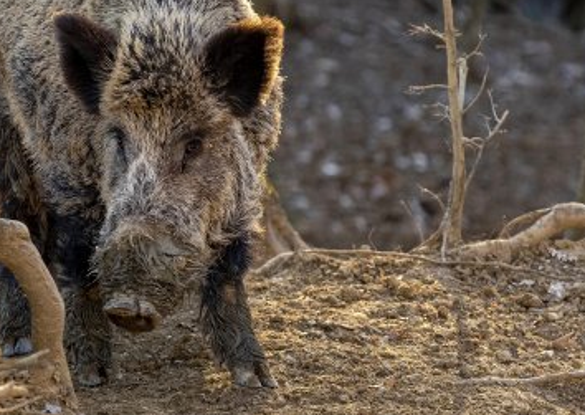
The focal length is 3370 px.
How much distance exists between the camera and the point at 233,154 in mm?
13591

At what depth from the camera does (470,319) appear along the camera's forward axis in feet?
48.3

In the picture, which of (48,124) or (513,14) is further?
(513,14)

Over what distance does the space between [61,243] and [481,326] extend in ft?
6.12

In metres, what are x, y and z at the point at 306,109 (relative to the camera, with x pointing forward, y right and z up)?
(37.13, 0.15, 1.07)

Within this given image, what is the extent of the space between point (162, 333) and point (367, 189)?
19862mm

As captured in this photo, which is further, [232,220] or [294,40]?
[294,40]

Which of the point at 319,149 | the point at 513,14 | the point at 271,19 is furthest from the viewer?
the point at 513,14

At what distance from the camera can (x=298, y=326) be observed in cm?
1464

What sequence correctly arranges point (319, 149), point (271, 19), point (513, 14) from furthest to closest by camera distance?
point (513, 14) → point (319, 149) → point (271, 19)

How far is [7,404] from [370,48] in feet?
96.9

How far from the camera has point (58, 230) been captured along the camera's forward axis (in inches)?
559

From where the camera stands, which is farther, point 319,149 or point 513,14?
point 513,14

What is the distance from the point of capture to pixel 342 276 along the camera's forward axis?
15931 millimetres

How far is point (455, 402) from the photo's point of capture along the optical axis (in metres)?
12.8

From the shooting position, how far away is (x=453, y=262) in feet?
52.5

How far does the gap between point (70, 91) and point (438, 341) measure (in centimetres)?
189

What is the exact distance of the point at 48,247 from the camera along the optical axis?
14815 millimetres

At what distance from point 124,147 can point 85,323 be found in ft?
2.75

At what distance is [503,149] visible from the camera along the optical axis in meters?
36.6

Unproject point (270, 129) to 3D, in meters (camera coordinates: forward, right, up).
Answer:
(14.18, -0.09, 0.33)

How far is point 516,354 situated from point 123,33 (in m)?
2.13

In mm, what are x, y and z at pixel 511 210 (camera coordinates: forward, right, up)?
(33732, 2186, -33)
